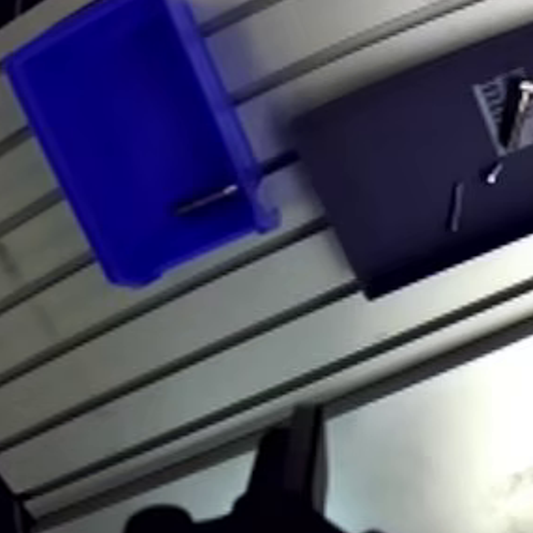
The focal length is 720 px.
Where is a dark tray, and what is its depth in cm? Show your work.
Pixel: (399, 139)
Endpoints: (439, 58), (514, 240)
Size in the image = √((514 - 439)² + (240 - 58)²) = 197 px
True size ≈ 12.9 cm
Distance = focal length · true size / size in the image = 720 · 12.9 / 197 = 47.1 cm
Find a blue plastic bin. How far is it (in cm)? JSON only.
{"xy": [129, 111], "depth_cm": 43.3}
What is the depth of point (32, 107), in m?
0.360
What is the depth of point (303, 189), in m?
0.466
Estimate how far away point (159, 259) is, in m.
0.442
